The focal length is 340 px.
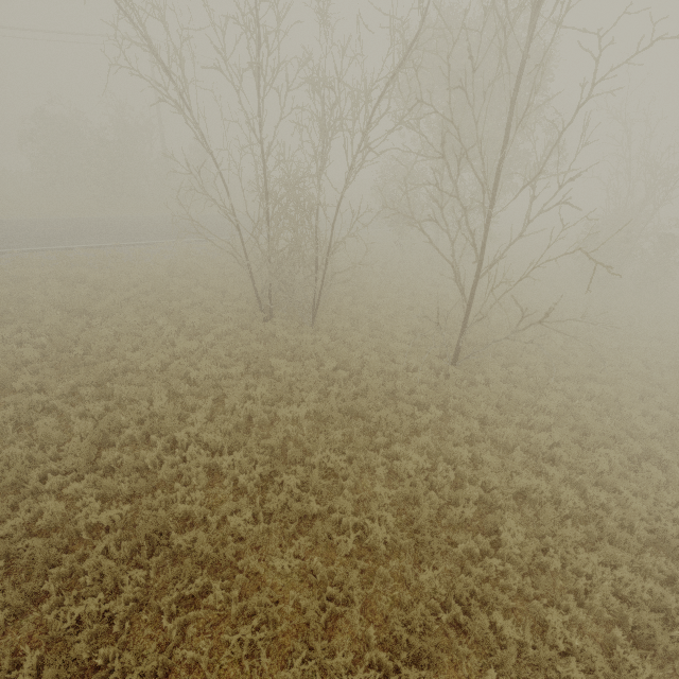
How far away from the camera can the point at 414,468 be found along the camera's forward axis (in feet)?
27.2

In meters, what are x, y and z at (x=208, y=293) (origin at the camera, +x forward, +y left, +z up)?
(15.63, 6.03, 2.13)

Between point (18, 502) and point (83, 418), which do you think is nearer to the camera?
point (18, 502)

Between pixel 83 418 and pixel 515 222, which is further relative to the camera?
pixel 515 222

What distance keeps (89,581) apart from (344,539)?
176 inches

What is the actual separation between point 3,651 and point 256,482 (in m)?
4.34

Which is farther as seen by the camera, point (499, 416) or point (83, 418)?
point (499, 416)

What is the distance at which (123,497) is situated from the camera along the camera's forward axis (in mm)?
7344

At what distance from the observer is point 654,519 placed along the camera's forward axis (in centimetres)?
775

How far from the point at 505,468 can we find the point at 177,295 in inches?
577

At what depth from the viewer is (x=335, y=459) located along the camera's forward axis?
29.0 ft

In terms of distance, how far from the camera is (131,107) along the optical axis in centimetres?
3186

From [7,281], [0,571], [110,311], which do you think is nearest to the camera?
[0,571]

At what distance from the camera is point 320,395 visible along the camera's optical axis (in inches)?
415

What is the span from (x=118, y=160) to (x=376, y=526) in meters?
32.0

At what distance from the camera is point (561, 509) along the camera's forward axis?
7.95m

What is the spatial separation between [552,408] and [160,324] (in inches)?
555

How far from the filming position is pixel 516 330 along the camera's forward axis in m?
10.4

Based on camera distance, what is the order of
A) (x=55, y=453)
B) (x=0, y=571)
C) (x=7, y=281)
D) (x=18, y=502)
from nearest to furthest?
(x=0, y=571), (x=18, y=502), (x=55, y=453), (x=7, y=281)

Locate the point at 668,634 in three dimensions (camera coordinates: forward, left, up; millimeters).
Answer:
(5648, -5481, -4916)

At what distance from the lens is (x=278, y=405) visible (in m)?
10.1

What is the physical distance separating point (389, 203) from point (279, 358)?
14.9m
